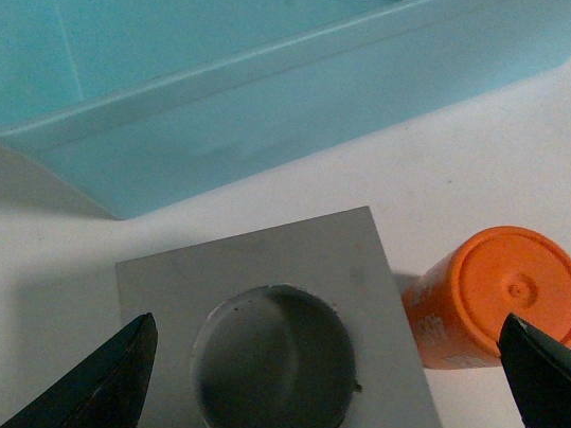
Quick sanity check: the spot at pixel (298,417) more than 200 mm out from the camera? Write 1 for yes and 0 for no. 0
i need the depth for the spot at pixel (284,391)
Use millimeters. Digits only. 129
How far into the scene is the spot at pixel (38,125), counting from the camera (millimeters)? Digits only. 133
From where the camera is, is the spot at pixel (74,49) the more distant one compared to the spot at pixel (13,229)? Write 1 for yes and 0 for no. 1
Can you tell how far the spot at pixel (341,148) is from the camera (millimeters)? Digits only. 244
